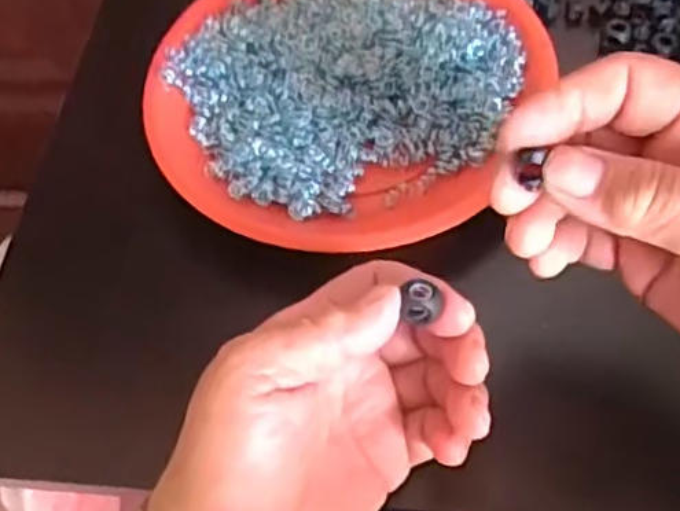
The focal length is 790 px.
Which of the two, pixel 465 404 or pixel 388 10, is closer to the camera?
pixel 465 404

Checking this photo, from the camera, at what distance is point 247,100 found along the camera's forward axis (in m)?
0.392

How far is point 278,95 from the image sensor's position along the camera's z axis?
1.273 feet

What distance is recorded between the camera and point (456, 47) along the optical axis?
1.273ft

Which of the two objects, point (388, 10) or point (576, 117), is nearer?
point (576, 117)

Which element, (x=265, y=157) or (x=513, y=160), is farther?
(x=265, y=157)

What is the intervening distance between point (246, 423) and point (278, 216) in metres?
0.139

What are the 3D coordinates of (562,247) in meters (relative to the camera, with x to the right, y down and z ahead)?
(0.074, -0.002, 0.260)

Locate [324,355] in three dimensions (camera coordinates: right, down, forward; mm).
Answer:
(-5, 32, 254)

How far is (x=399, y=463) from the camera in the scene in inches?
11.56

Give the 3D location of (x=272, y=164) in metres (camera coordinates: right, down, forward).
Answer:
(-0.032, -0.043, 0.374)

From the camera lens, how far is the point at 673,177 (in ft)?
0.713

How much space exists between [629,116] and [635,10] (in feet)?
0.681

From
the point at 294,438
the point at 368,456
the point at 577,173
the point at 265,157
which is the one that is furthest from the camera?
the point at 265,157

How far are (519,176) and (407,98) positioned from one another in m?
0.157

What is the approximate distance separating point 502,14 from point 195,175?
172 mm

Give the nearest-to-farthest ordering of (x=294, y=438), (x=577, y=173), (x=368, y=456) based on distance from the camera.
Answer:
(x=577, y=173) → (x=294, y=438) → (x=368, y=456)

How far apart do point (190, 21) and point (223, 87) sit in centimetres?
4.7

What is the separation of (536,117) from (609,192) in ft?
0.101

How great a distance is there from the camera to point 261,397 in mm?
245

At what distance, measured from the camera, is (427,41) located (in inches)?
15.35

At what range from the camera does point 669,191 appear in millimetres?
215

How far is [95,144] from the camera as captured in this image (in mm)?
402
